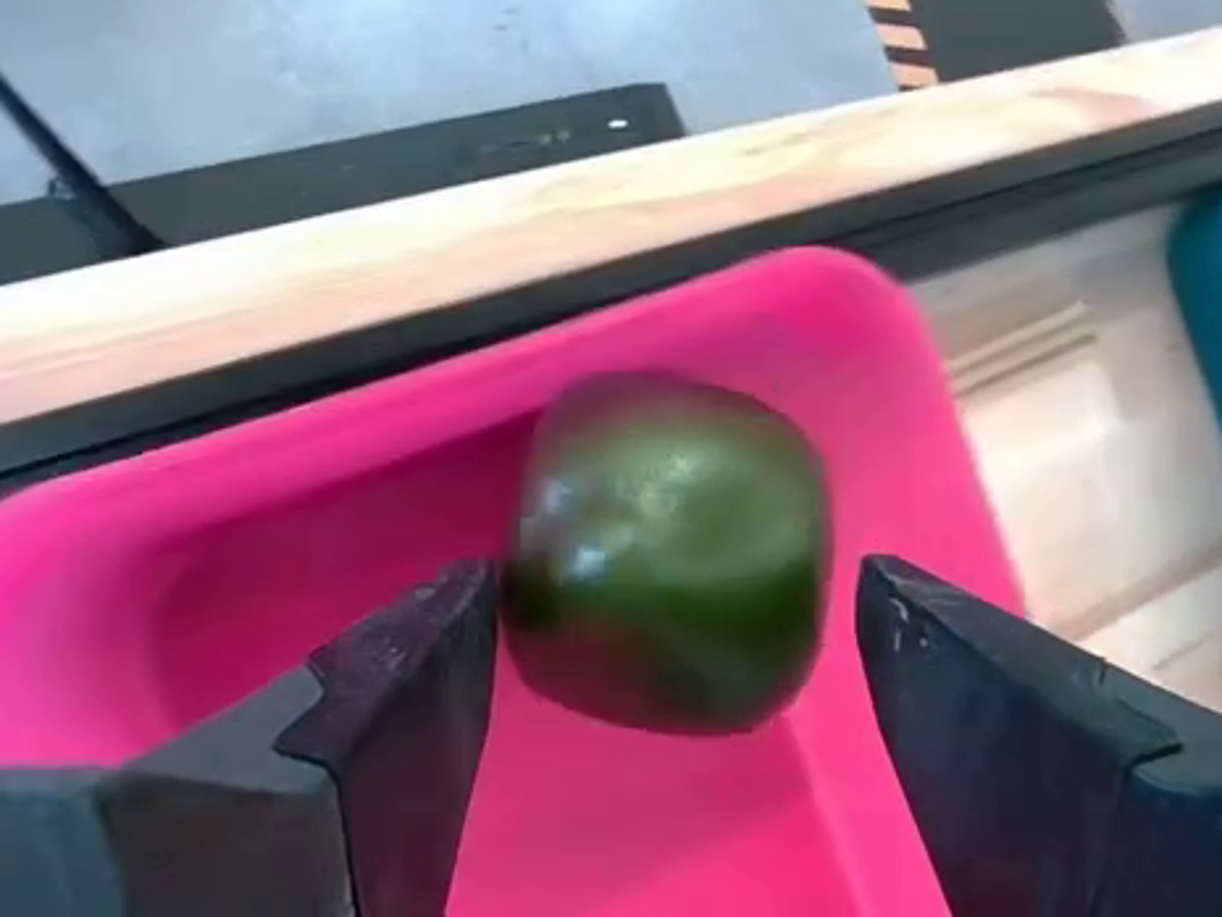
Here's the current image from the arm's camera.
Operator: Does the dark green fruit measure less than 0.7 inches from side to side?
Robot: nope
